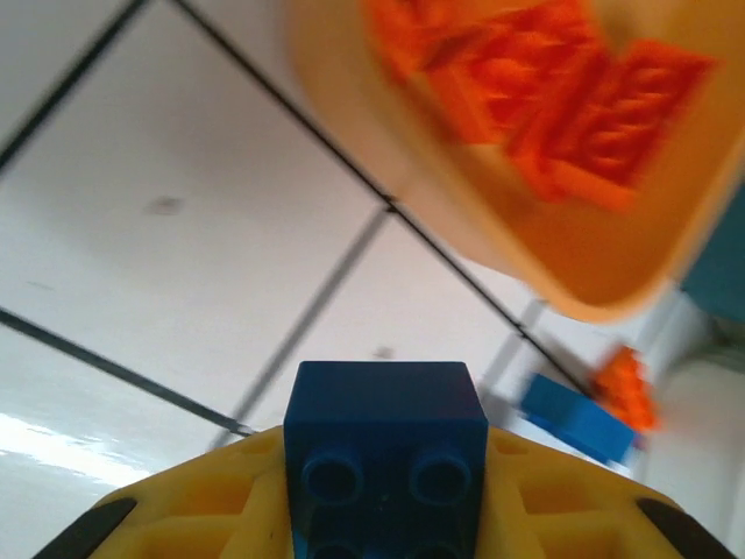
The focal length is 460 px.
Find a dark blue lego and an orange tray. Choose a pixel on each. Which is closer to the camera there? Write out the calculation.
Dark blue lego: at (387, 437), depth ≈ 6.5 cm
Orange tray: at (598, 264), depth ≈ 17.3 cm
Depths: 6.5 < 17.3
Closer: dark blue lego
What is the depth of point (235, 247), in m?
0.15
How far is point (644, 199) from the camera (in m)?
0.18
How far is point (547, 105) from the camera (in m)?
0.17
